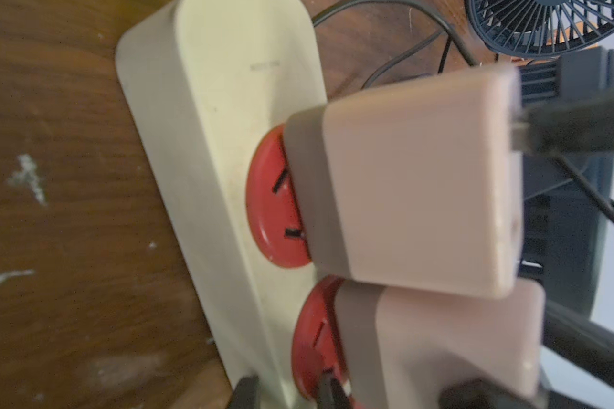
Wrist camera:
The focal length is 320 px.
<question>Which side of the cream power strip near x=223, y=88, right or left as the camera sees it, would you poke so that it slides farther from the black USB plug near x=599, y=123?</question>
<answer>Right.</answer>
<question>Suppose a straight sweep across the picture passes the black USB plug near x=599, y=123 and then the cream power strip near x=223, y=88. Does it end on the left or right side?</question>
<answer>Left.</answer>
